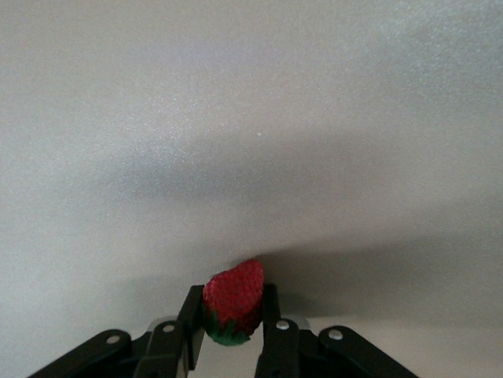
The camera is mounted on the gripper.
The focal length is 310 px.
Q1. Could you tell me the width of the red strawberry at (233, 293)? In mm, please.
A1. Something like 26 millimetres.

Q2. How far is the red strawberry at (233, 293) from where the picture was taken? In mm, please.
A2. Close to 136 millimetres.

